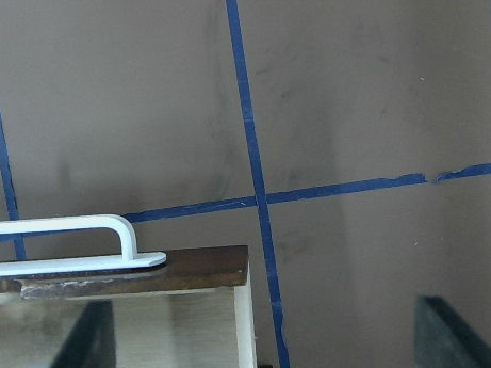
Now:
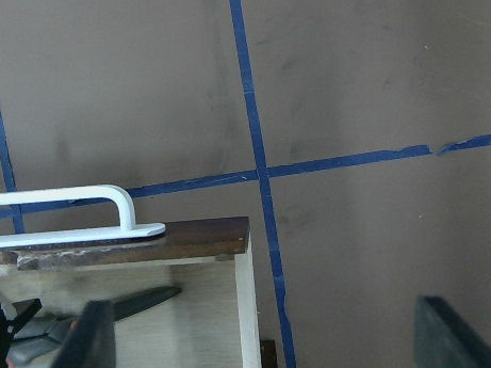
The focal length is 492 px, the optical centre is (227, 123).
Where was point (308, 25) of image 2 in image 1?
[306, 55]
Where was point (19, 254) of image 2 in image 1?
[23, 283]
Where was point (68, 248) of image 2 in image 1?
[71, 277]
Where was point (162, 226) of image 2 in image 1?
[163, 256]
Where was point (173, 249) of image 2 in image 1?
[173, 280]
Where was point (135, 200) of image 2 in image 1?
[136, 225]
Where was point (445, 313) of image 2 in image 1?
on the gripper
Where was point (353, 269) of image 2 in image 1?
[349, 295]
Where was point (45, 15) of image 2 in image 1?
[50, 43]
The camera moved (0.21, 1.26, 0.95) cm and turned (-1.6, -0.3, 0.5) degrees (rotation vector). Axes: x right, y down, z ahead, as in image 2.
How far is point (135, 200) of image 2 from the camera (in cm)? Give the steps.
Match in image 1: (136, 225)
Lens distortion: small
Without the rotation = (136, 225) rotated by (1.6, 0.3, -0.5) degrees = (140, 211)
Disparity in y = 211 - 200 = 11 px
Pixels from centre = 211 - 123 = 88 px
Depth = (focal length · move down - pixels from centre · move ahead) / disparity = (492 · 1.26 - 88 · 0.95) / 11 = (619.92 - 83.6) / 11 = 536.32 / 11 = 48.8 cm
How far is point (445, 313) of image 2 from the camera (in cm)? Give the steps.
Match in image 1: it moves with the camera, so can't triangulate
Depth by eye ≈ 13.1 cm
